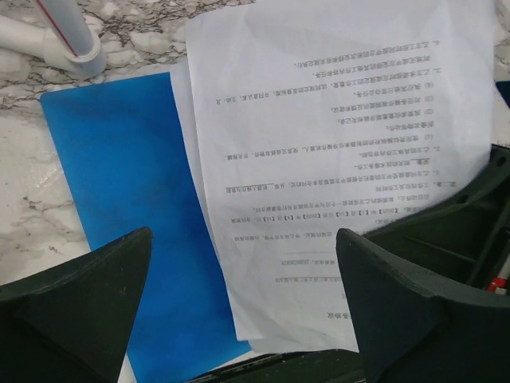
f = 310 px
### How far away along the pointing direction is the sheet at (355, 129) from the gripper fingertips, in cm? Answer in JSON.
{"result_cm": 11.1}

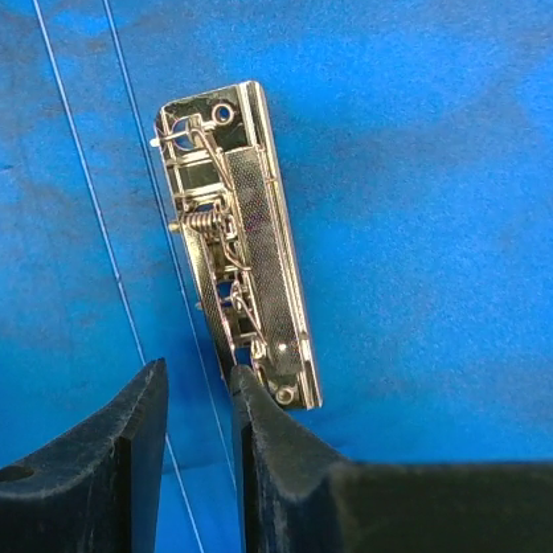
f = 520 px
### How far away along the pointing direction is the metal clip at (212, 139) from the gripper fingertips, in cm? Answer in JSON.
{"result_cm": 4.7}

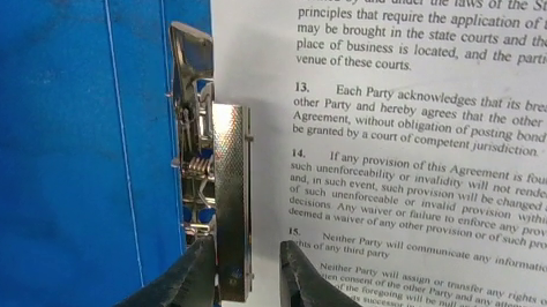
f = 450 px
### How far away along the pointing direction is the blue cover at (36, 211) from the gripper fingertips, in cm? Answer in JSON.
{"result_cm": 3.1}

